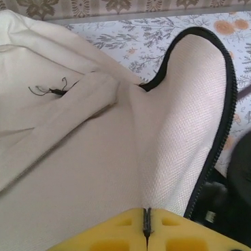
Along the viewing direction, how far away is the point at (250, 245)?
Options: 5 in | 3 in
5 in
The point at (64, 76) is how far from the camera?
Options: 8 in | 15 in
15 in
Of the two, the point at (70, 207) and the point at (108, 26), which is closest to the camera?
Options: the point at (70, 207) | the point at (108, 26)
the point at (70, 207)
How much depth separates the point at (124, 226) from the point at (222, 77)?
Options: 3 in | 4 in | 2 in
2 in
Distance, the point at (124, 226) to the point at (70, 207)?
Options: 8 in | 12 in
8 in
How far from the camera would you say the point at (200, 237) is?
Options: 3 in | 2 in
3 in
